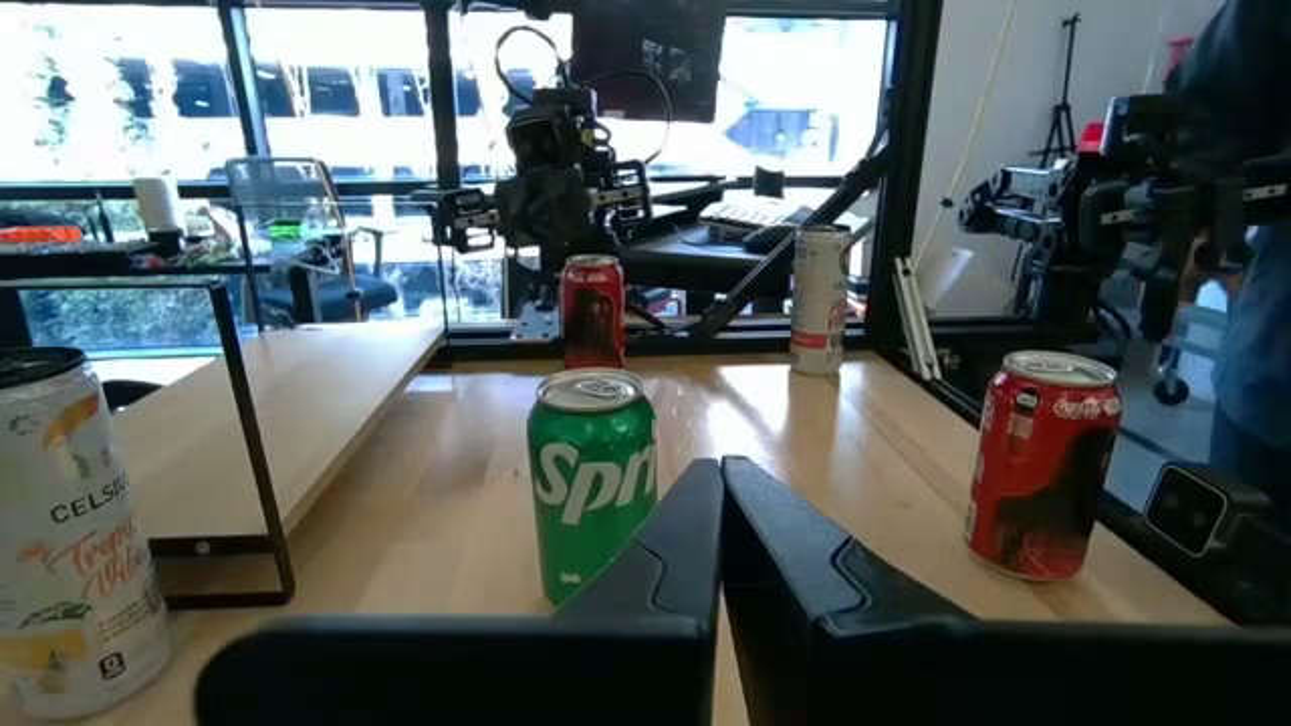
The horizontal direction the white can near (822,249) must move in the image to reach the red Coca-Cola can near (1051,410) is right.
Distance to the camera of the red Coca-Cola can near (1051,410), compared with the white can near (822,249): closer.
In image terms, the vertical direction the white can near (822,249) must move to reach the red Coca-Cola can near (1051,410) is down.
